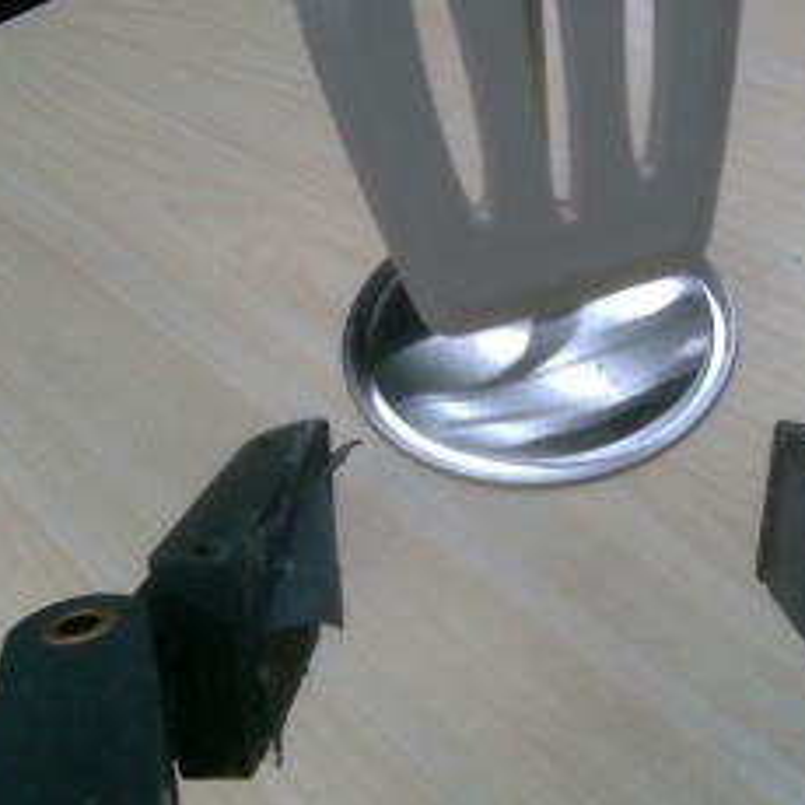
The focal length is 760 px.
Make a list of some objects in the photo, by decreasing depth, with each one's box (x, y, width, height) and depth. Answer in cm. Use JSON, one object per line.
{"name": "round silver metal lid", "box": [343, 262, 395, 224], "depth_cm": 26.8}
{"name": "white slotted spatula", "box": [298, 0, 440, 336], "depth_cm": 14.1}

